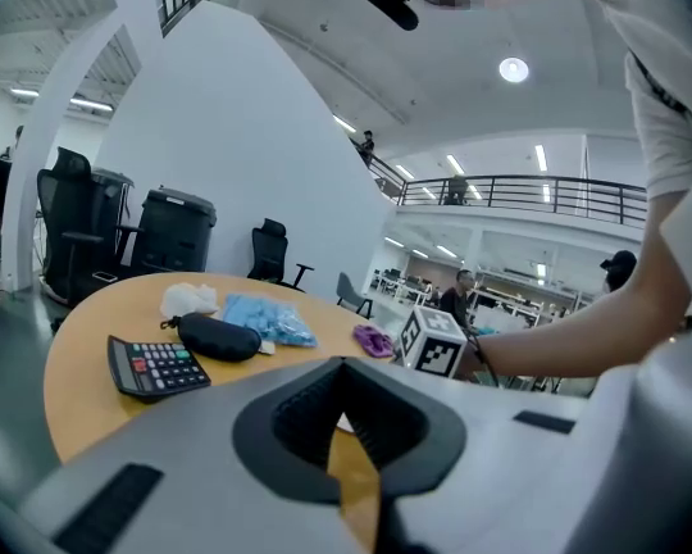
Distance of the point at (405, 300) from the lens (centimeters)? 502.6
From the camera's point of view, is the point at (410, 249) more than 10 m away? no
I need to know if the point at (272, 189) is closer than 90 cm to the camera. no
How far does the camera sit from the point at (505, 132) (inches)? 108.0
